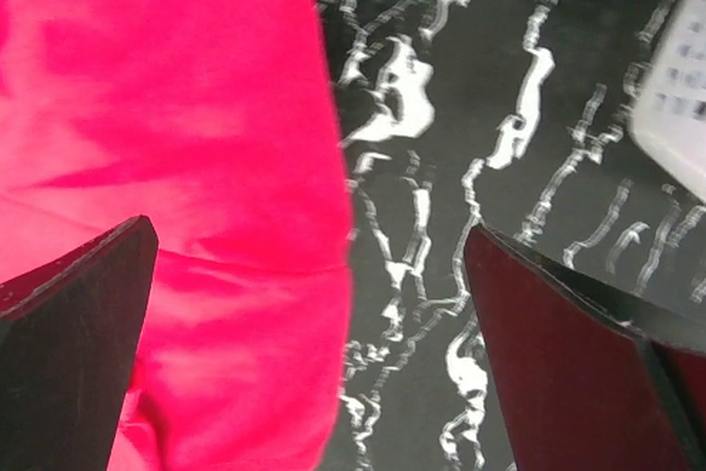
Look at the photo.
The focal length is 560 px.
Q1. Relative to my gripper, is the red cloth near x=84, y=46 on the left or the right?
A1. left

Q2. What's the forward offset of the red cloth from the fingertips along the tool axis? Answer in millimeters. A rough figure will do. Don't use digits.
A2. seventy-three millimetres

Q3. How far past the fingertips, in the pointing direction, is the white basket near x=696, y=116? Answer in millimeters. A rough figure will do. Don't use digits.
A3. fifty-six millimetres

